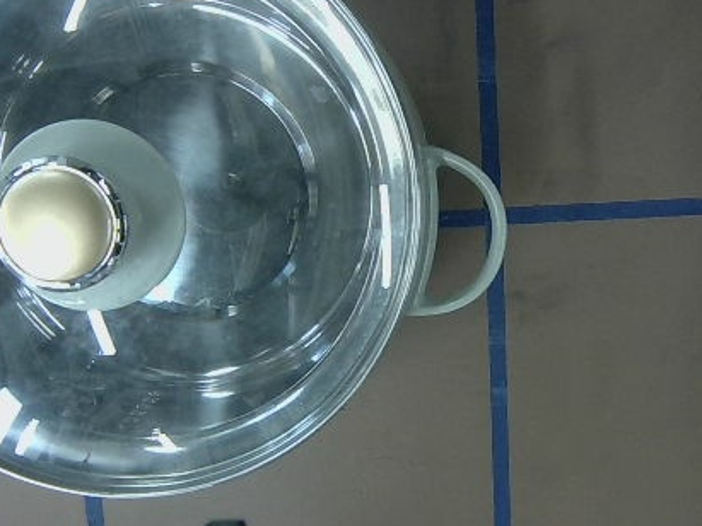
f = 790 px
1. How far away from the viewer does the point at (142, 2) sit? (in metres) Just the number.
0.341
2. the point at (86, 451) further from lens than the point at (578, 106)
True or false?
False.
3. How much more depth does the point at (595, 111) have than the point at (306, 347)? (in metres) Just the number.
0.082
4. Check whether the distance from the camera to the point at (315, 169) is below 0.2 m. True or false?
False.
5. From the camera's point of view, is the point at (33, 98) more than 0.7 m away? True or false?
False.
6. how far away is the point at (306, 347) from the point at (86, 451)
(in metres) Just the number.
0.100
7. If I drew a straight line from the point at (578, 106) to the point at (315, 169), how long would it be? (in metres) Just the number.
0.171
